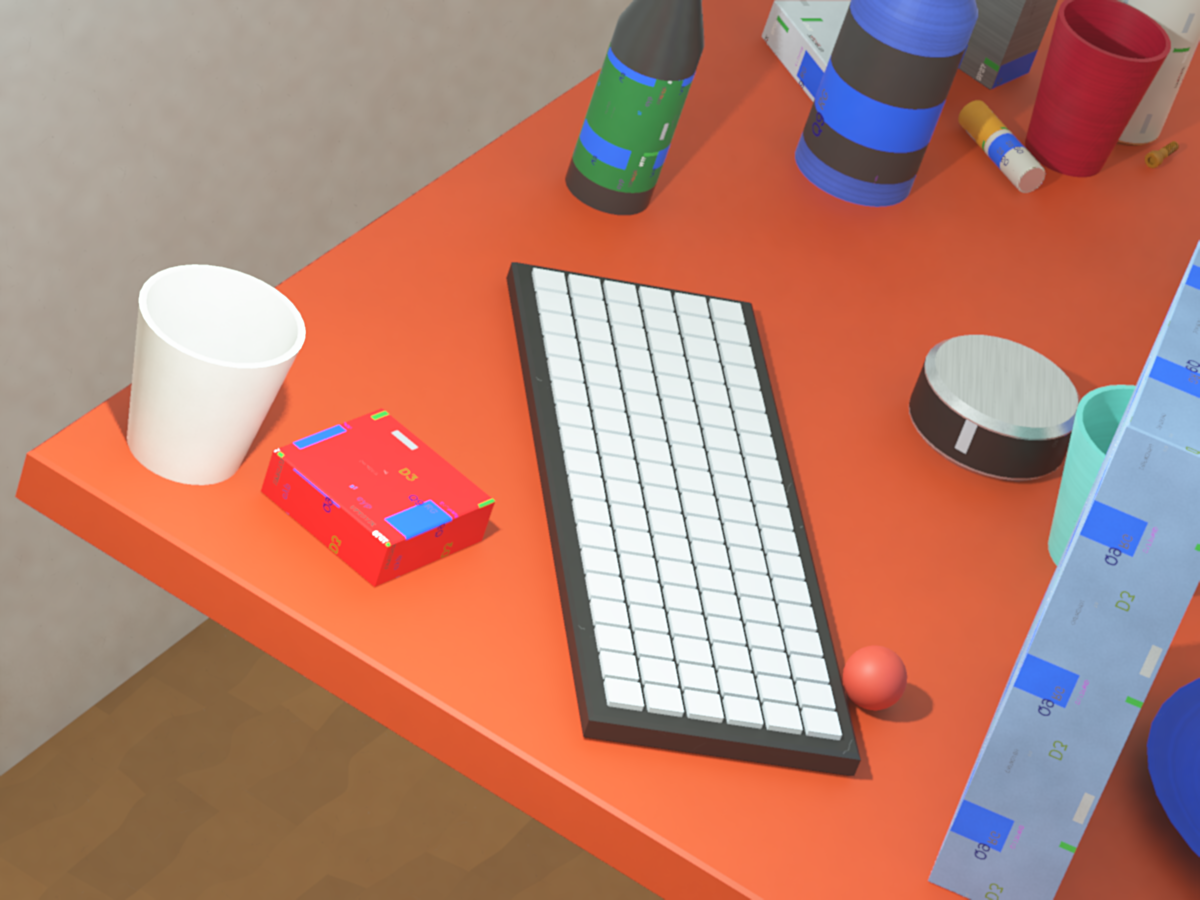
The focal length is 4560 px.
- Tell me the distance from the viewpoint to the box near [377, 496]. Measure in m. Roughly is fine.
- about 2.1 m
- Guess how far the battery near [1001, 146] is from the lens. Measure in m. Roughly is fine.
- about 2.6 m
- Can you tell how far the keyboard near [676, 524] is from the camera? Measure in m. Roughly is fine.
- about 2.2 m
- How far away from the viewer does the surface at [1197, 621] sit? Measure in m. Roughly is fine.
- about 2.3 m
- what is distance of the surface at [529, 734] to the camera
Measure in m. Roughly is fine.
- about 2.0 m
